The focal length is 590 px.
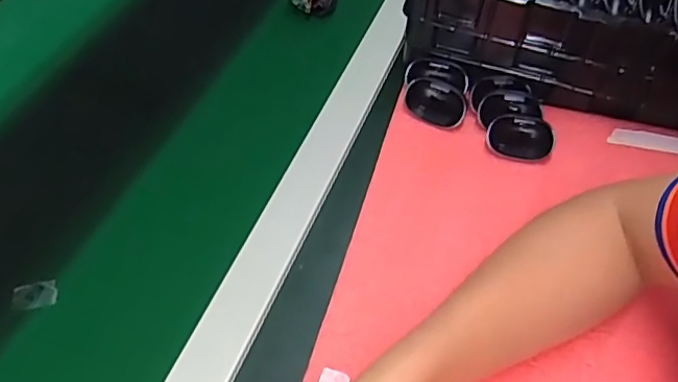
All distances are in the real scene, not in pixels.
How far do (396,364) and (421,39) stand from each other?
0.34 meters

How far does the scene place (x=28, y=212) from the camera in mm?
1082

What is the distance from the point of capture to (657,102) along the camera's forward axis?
50.5 cm

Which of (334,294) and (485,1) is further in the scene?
(485,1)

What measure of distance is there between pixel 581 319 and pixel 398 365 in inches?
5.23

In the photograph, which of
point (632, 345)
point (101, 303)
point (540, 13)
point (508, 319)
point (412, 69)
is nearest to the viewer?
point (508, 319)

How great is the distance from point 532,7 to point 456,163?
0.501 feet

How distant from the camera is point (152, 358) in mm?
1238

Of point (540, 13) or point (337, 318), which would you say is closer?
point (337, 318)

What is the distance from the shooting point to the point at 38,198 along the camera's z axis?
3.568 feet

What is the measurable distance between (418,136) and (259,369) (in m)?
0.24

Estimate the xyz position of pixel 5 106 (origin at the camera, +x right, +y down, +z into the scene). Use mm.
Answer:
(-546, -140, 1031)

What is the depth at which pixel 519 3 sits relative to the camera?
50.4 centimetres

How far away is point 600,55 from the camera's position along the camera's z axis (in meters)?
0.50

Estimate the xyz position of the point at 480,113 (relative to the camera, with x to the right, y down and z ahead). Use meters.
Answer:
(0.131, -0.072, 0.531)

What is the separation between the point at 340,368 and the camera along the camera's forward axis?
402mm

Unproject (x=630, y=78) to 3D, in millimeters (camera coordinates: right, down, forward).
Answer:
(261, -100, 498)

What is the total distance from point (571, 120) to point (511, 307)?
25.3 cm

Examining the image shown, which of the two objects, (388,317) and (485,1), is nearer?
(388,317)

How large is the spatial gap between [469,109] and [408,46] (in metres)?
0.10

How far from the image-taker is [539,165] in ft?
1.66

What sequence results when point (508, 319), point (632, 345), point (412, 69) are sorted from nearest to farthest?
point (508, 319)
point (632, 345)
point (412, 69)

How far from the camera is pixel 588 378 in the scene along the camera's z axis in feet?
1.29
